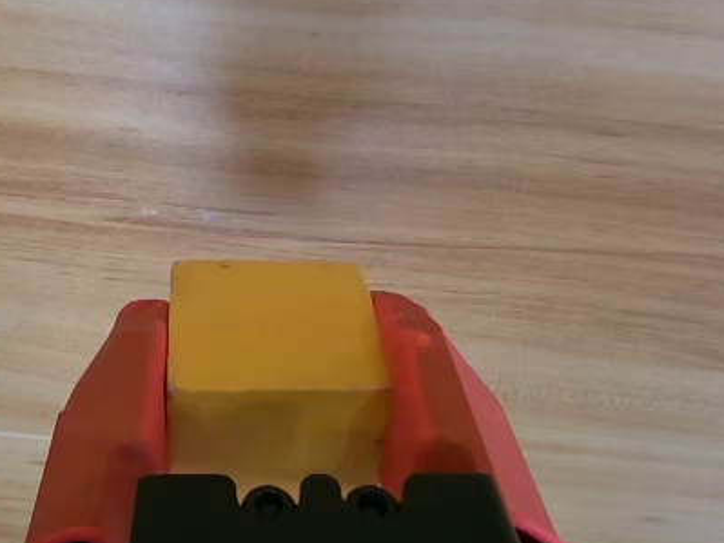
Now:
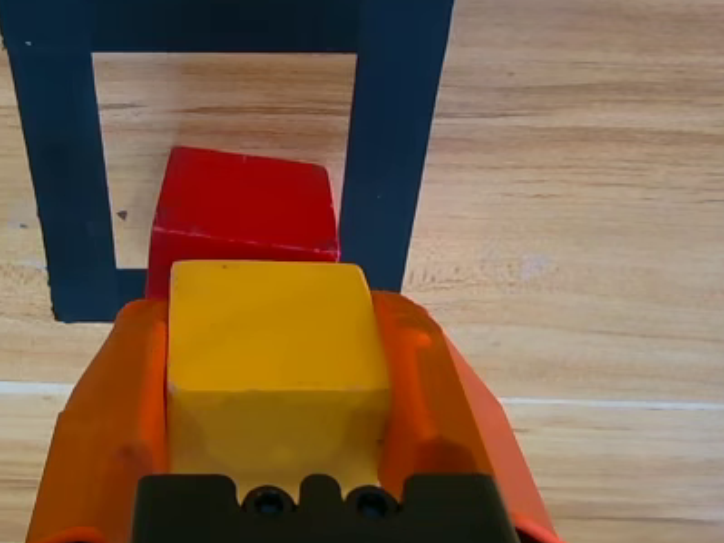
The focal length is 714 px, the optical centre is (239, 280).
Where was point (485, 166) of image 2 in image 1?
out of view
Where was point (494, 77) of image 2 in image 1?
out of view
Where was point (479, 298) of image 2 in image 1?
out of view
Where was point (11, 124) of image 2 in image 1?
out of view
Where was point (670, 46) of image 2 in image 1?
[30, 155]
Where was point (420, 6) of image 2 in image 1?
out of view
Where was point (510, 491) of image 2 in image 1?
on the gripper
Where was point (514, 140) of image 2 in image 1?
out of view
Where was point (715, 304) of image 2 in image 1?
hidden
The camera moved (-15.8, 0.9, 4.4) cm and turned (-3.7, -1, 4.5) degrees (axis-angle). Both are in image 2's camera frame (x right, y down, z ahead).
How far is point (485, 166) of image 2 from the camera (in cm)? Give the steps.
Same point in image 1: out of view, so can't triangulate
Depth by eye: about 18.0 cm
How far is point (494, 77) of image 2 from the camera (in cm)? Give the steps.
Same point in image 1: out of view, so can't triangulate
Depth by eye: about 16.6 cm
